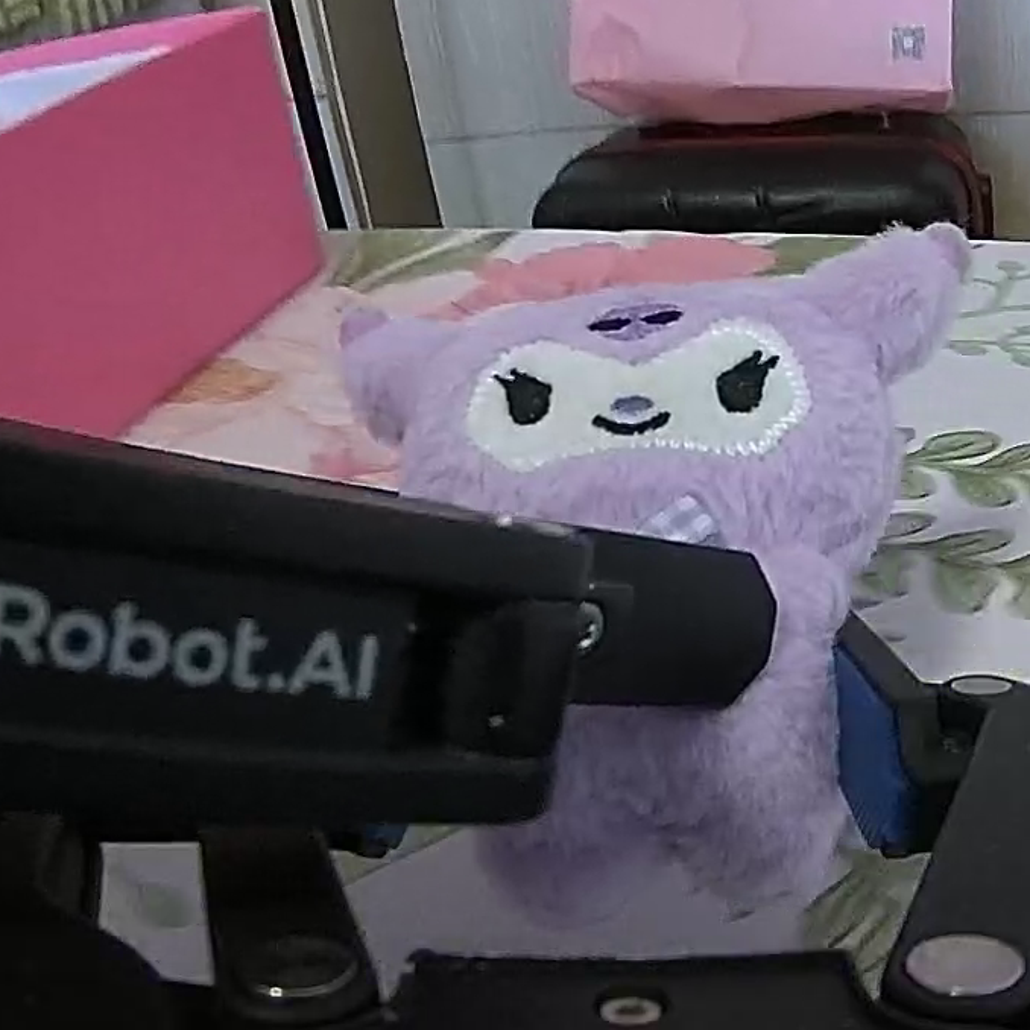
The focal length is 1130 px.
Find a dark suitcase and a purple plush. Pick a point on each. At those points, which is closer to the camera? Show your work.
Dark suitcase: at (824, 175), depth: about 84.8 cm
Purple plush: at (723, 413), depth: about 15.1 cm
Compare the depths: 15.1 < 84.8
Closer to the camera: purple plush
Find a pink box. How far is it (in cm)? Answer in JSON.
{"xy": [40, 236], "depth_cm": 30.8}
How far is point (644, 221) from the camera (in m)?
0.890
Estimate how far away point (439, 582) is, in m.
0.066
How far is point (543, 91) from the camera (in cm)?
109.2
